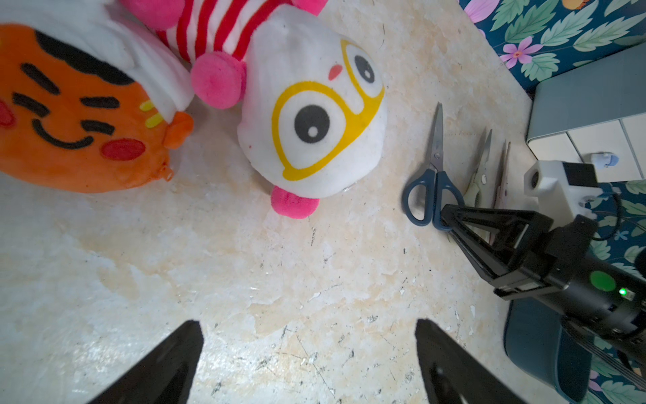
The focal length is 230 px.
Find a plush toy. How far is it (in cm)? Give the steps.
Location: (267, 58)
Edge pixels: (216, 107), (326, 27)
Apparent size = √((326 - 216)² + (107 - 27)²) = 136 px
True size ≈ 8.2 cm
Distance from the camera = focal length × true size / apparent size = 230 × 8.2 / 136 = 13.9 cm
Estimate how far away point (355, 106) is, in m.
0.143
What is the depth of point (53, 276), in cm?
13.8
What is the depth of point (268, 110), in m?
0.135
